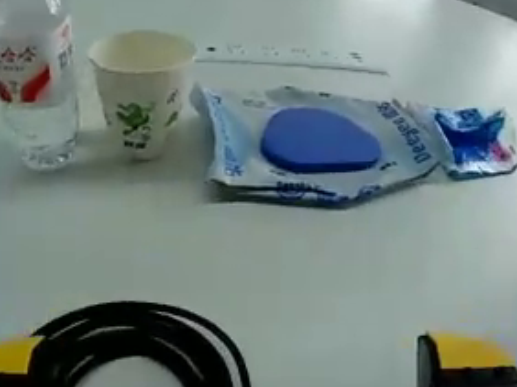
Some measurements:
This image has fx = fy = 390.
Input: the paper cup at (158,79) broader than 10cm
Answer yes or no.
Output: no
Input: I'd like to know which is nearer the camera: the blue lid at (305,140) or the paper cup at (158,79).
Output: the paper cup
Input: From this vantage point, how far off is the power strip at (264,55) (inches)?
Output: 18in
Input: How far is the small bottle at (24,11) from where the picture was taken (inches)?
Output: 7in
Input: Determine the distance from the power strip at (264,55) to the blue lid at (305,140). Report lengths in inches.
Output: 7in
